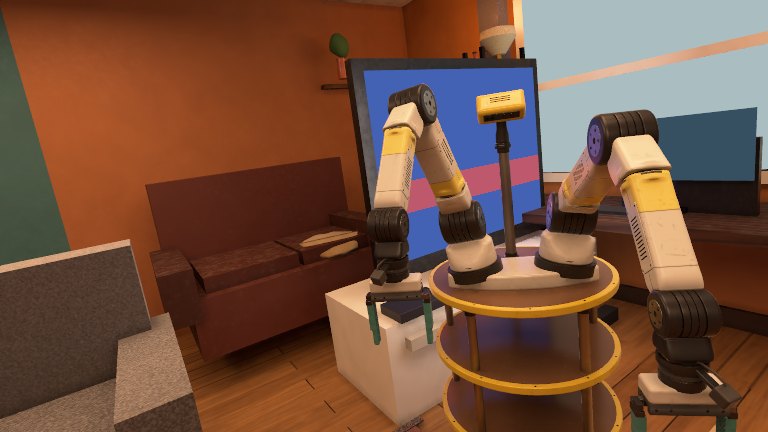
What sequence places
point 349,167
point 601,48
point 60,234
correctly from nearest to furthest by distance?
point 601,48 < point 60,234 < point 349,167

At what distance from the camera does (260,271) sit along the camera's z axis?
251.5 centimetres

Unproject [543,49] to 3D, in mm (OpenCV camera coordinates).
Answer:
(1215, -1268, 2980)

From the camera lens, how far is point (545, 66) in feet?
9.826

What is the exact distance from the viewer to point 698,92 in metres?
2.255

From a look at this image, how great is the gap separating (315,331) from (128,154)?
1985 millimetres

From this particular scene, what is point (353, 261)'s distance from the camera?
279.3 centimetres

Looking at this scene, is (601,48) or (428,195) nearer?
(428,195)

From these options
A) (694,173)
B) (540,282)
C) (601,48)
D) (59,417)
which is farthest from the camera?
(601,48)

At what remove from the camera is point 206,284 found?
7.688 feet

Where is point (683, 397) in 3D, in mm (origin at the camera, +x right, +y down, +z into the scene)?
(469, 284, 613)

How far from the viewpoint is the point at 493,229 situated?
249.2 centimetres

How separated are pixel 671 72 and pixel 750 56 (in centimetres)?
35.6

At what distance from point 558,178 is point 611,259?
2.362ft

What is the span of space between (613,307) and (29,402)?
9.942 feet

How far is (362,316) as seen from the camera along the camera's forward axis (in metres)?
2.000

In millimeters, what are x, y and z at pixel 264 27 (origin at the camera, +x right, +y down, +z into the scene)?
(-1064, -1678, 3483)

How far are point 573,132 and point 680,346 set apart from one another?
2643 millimetres

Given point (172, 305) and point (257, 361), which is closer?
point (172, 305)

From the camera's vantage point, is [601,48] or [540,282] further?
[601,48]

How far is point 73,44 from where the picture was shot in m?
2.779

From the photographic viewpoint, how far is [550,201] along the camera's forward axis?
44.77 inches

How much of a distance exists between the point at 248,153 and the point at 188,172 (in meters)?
0.520
